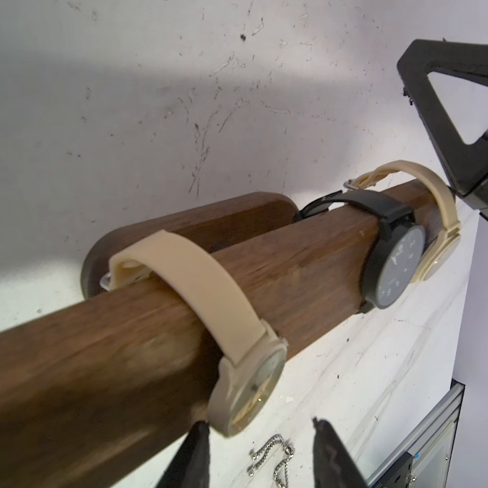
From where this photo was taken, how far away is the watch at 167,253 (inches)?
The depth is 3.3 inches.
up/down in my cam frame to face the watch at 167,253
Go up to aim at the watch at 167,253.
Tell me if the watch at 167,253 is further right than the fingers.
No.
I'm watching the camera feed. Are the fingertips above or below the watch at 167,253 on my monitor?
In the photo, the fingertips are below the watch at 167,253.
